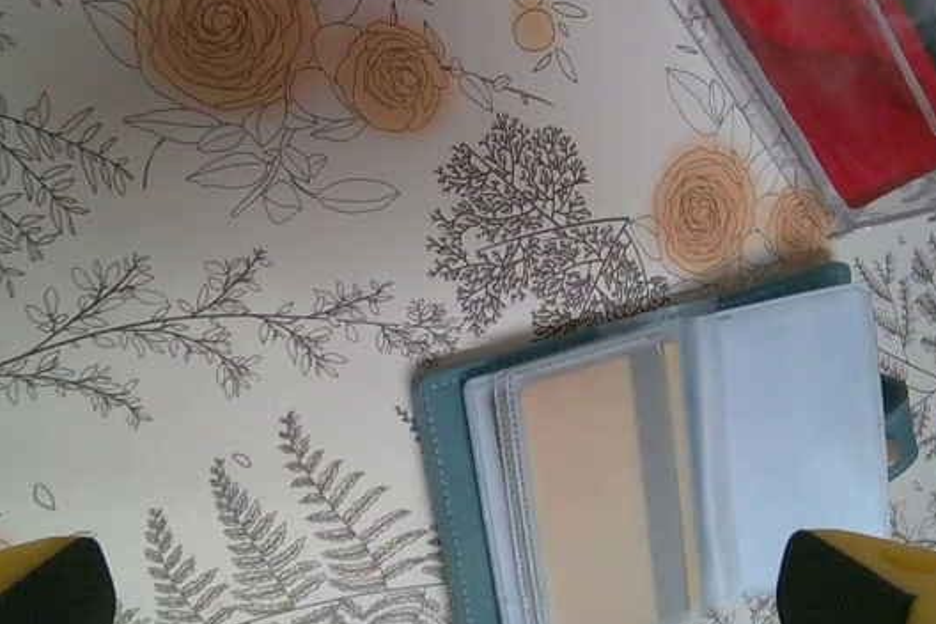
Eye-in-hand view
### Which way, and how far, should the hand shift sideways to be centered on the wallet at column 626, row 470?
2.2 inches to the right to line up with the wallet at column 626, row 470.

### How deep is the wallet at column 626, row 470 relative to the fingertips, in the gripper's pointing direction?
Estimated 3.6 inches.

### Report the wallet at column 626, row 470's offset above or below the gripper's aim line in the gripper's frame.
The up/down offset of the wallet at column 626, row 470 from the tool axis, in the gripper's frame, is 2.2 inches down.

